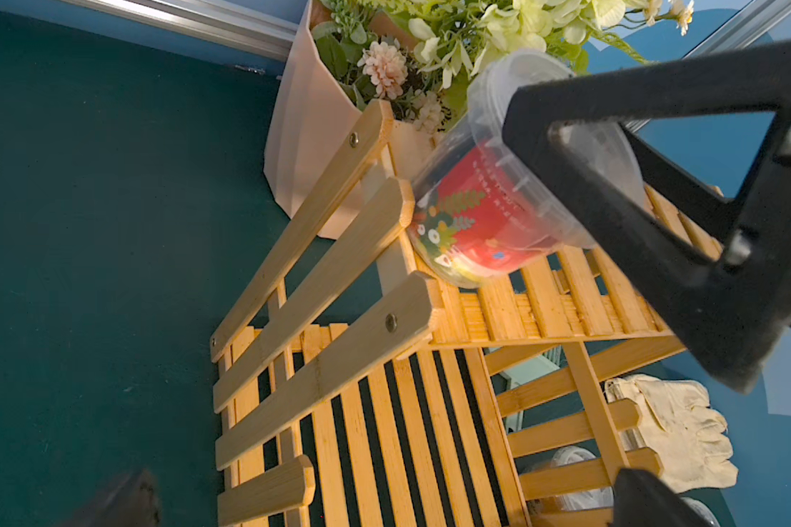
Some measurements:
- Looking at the image, is the seed container @ x=485, y=218 situated on the gripper's left or right?
- Right.
- How far to the left or right of where the gripper is pointing is the slatted rack @ x=376, y=411?
- 0.6 cm left.
- Going 20 cm along the direction the fingers point: short of the slatted rack @ x=376, y=411 still?
- Yes.
- From the tips of the fingers, how far forward along the approach axis is the seed container @ x=485, y=218?
- Around 7.8 cm.
